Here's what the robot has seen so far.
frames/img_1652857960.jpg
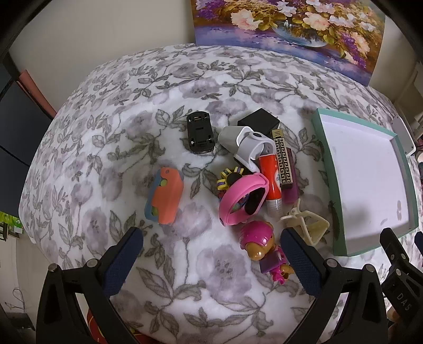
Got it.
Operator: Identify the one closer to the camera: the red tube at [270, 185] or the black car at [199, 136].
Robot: The red tube
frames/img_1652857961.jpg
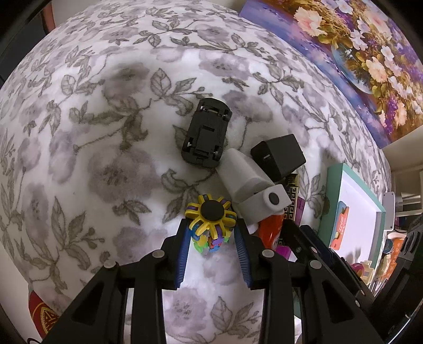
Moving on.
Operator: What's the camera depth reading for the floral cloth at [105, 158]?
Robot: 13.3 cm
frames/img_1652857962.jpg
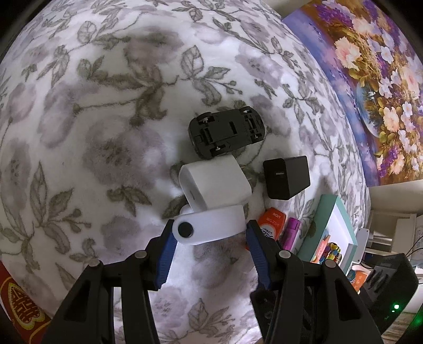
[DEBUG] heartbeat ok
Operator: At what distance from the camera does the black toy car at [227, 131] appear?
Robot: 12.2 cm
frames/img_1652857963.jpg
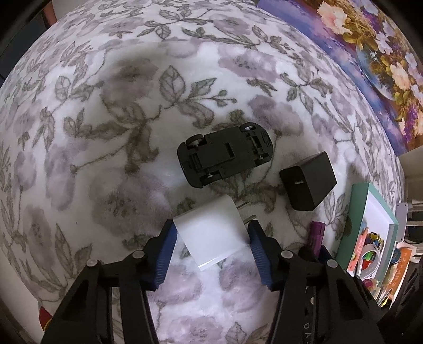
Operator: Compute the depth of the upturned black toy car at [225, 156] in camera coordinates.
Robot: 10.8 cm
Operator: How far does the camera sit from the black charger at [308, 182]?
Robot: 11.5 cm
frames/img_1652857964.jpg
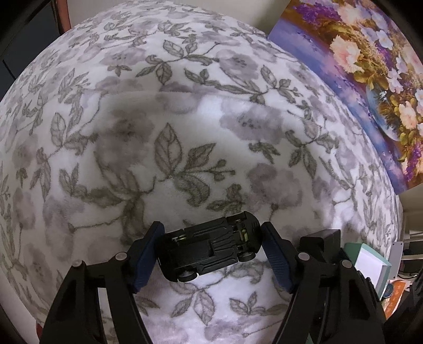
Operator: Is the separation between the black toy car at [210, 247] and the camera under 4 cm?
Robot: No
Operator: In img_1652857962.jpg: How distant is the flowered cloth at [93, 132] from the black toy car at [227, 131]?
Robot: 11.0 cm
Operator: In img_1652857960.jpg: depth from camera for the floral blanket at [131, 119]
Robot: 26.7 cm
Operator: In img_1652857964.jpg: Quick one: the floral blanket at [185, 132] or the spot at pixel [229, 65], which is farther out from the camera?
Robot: The spot at pixel [229, 65]
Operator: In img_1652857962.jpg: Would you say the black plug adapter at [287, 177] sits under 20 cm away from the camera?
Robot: Yes
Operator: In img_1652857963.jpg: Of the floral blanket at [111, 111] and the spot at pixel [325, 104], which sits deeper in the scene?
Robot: The spot at pixel [325, 104]
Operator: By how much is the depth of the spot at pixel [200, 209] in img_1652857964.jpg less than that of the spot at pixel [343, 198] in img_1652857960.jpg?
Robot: 4.4 cm
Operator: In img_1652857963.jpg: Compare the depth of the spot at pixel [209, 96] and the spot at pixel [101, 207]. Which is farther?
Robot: The spot at pixel [209, 96]
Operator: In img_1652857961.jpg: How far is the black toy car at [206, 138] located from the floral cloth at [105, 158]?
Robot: 10.0 cm
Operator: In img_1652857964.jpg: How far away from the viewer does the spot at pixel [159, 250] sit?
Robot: 8.9 cm
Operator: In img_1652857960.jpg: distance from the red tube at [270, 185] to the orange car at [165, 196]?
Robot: 12.1 cm
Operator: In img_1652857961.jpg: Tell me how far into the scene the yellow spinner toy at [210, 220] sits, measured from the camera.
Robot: 10.9 cm
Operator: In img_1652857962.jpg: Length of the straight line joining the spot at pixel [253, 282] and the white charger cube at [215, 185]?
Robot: 14.6 cm
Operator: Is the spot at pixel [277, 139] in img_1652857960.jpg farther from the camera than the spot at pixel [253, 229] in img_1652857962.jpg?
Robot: Yes
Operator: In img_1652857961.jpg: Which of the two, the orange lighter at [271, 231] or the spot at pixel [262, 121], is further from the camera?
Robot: The spot at pixel [262, 121]
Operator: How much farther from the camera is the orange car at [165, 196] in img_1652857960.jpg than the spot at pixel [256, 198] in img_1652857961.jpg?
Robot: 7.2 cm
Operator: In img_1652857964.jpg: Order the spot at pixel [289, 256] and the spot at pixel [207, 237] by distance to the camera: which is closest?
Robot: The spot at pixel [289, 256]
